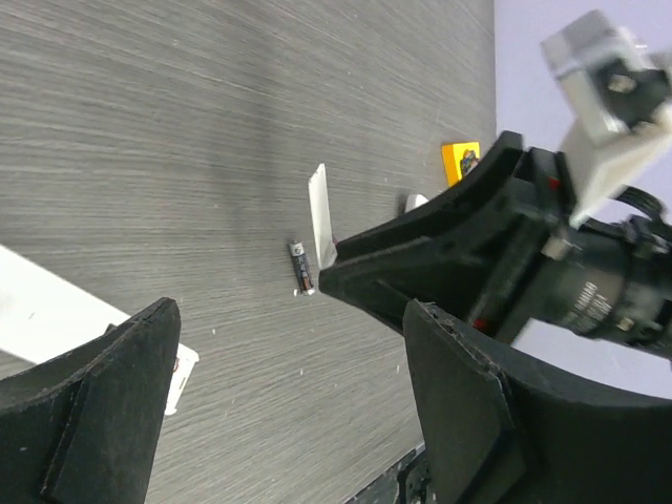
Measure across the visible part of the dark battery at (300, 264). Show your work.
True span: about 4.2 cm
Edge pixels: (295, 242), (307, 294)
Span in pixels = sqrt((307 - 295)^2 + (294 - 242)^2) = 53 px
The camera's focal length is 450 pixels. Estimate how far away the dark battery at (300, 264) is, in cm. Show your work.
Distance from the camera = focal length * true span / span in pixels = 450 * 4.2 / 53 = 35.7 cm
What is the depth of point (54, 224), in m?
0.21
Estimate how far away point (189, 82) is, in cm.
27.1
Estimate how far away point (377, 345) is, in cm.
44.0
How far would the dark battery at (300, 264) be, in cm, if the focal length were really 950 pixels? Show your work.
Distance from the camera = focal length * true span / span in pixels = 950 * 4.2 / 53 = 75.3 cm
